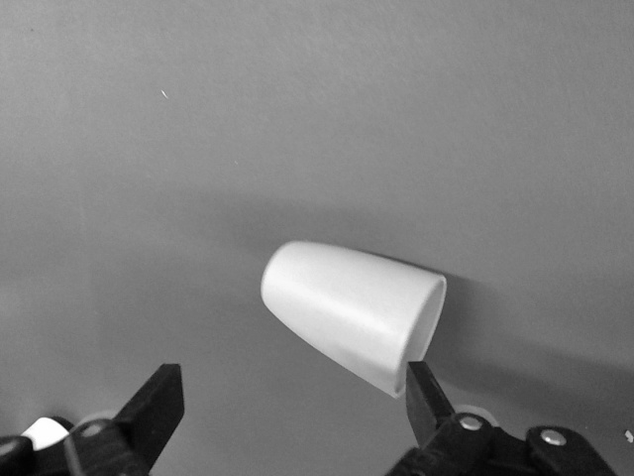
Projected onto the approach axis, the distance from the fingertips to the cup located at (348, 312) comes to 51mm.
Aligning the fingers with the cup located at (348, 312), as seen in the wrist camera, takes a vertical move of 19mm up.
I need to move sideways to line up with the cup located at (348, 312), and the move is 26mm to the right.
